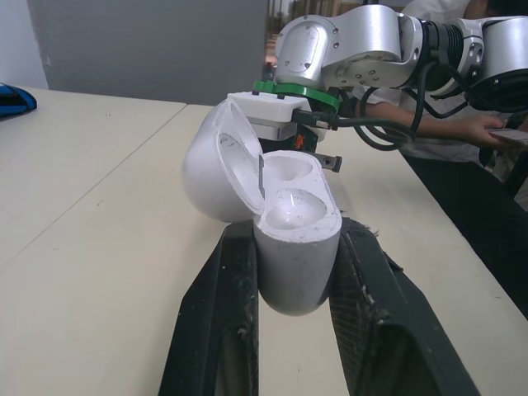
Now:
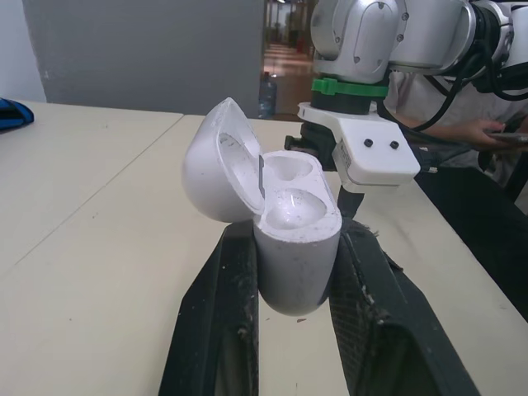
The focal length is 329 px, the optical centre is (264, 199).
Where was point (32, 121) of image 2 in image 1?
[35, 108]
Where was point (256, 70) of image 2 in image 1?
[259, 60]
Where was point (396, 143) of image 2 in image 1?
moved
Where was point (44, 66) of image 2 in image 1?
[46, 53]
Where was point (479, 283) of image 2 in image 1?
[476, 275]
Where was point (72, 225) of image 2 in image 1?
[76, 212]
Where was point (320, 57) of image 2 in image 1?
moved
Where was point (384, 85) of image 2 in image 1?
moved
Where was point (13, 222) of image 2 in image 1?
[18, 208]
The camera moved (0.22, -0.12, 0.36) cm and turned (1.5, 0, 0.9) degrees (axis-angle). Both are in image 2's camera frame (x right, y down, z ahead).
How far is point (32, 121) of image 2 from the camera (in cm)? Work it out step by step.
Match in image 1: (35, 108)
Lens distortion: small
Corrected for the turn = (35, 108) rotated by (-1.5, 0, -0.9) degrees = (35, 121)
Disparity in x = 35 - 32 = 3 px, too small to triangulate
Depth by eye ≈ 56.7 cm
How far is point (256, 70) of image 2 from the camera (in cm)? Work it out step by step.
Match in image 1: (259, 60)
Lens distortion: small
Corrected for the turn = (259, 60) rotated by (-1.5, 0, -0.9) degrees = (257, 70)
Disparity in x = 257 - 256 = 1 px, too small to triangulate
Depth by eye ≈ 78.2 cm
